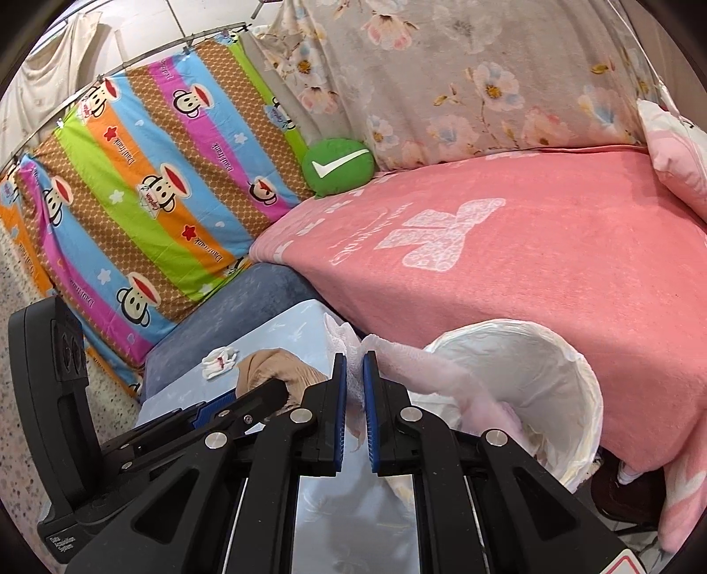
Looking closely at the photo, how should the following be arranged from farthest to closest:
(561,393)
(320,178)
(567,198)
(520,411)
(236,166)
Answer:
(320,178) > (236,166) > (567,198) > (520,411) > (561,393)

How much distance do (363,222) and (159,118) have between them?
0.978 m

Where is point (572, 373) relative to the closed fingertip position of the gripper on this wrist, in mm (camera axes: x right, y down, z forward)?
(241, 49, 96)

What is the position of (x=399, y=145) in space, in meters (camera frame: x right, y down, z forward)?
(0.188, -0.649, 1.031)

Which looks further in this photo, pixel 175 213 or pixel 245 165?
pixel 245 165

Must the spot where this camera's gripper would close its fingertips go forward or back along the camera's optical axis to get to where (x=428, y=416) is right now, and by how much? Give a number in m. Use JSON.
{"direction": "back", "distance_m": 0.052}

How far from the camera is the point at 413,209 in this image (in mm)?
679

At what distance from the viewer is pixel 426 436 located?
6.9 centimetres

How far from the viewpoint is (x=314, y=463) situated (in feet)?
0.215

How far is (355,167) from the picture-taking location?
118.9cm

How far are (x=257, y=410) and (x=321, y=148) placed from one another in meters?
1.345

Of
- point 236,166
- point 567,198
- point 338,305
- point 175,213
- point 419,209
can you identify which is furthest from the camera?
point 236,166

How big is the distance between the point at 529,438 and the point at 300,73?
57.91 inches

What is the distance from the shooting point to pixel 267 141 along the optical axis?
1.097 metres

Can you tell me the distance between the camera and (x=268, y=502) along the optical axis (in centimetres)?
4.6

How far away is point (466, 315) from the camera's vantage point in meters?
0.367

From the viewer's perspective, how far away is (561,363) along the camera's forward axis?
0.243m

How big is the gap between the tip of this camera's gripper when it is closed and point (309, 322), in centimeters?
44.6

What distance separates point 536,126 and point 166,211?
1.351m

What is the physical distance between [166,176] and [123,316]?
592 mm

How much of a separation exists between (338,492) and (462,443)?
25.0 cm

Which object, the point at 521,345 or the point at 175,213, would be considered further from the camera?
the point at 175,213

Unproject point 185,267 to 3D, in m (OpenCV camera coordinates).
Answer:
(-0.706, -0.124, 0.979)

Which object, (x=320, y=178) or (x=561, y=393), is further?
(x=320, y=178)

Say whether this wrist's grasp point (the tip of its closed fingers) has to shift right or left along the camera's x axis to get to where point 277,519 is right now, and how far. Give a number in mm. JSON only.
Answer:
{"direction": "left", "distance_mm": 18}

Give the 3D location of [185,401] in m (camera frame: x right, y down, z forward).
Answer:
(-0.402, 0.246, 0.523)

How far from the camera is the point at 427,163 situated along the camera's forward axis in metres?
1.050
